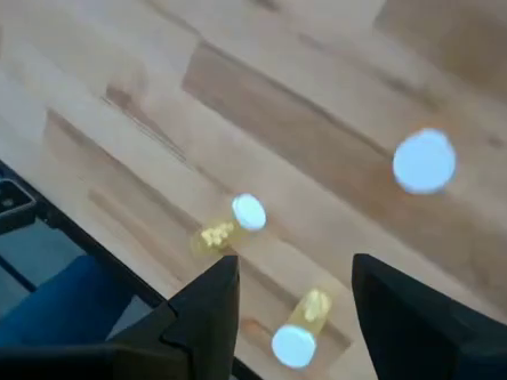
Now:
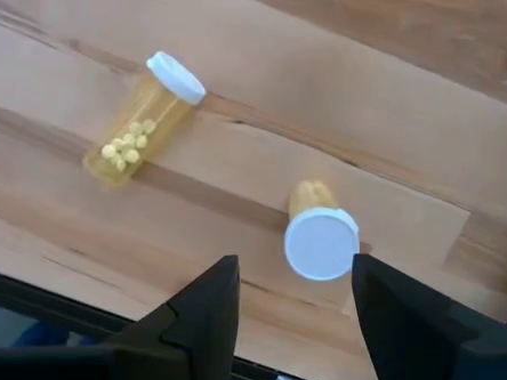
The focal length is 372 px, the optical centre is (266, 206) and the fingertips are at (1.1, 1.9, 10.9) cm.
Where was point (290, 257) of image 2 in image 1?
[275, 348]
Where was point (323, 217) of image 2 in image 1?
[296, 335]
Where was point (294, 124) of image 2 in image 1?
[316, 253]
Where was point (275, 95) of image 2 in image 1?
[308, 233]
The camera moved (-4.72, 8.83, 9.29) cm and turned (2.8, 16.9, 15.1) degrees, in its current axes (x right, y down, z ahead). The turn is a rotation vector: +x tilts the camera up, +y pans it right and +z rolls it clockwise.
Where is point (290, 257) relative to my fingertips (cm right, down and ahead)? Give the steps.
In image 1: (275, 348)
Lens distortion: small
Without the rotation = (275, 348) rotated by (-2.8, -16.9, -15.1) degrees = (205, 380)
Disparity in y = 380 − 257 = 123 px
Pixels from centre = 380 − 206 = 174 px
Depth = (focal length × move down − pixels from centre × move ahead) ÷ disparity = (372 × 8.83 − 174 × 9.29) ÷ 123 = (3284.76 − 1616.46) ÷ 123 = 1668.3 ÷ 123 = 13.6 cm
Right of the camera = (x − centre x) × depth ÷ focal length = (290 − 266) × 13.6 ÷ 372 = 0.9 cm
Down from the camera = (y − centre y) × depth ÷ focal length = (257 − 206) × 13.6 ÷ 372 = 1.9 cm
Offset = (right, down, depth) − fingertips = (0.9, 1.9, 13.6) − (1.1, 1.9, 10.9) = (-0.2, 0.0, 2.7) cm
Between the fingers? no
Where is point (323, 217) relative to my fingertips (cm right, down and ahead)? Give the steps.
In image 1: (296, 335)
Lens distortion: small
Without the rotation = (296, 335) rotated by (-2.8, -16.9, -15.1) degrees = (222, 359)
Disparity in y = 359 − 217 = 142 px
Pixels from centre = 359 − 206 = 153 px
Depth = (focal length × move down − pixels from centre × move ahead) ÷ disparity = (372 × 8.83 − 153 × 9.29) ÷ 142 = (3284.76 − 1421.37) ÷ 142 = 1863.39 ÷ 142 = 13.1 cm
Right of the camera = (x − centre x) × depth ÷ focal length = (323 − 266) × 13.1 ÷ 372 = 2.0 cm
Down from the camera = (y − centre y) × depth ÷ focal length = (217 − 206) × 13.1 ÷ 372 = 0.4 cm
Offset = (right, down, depth) − fingertips = (2.0, 0.4, 13.1) − (1.1, 1.9, 10.9) = (0.9, -1.5, 2.2) cm
Between the fingers? no
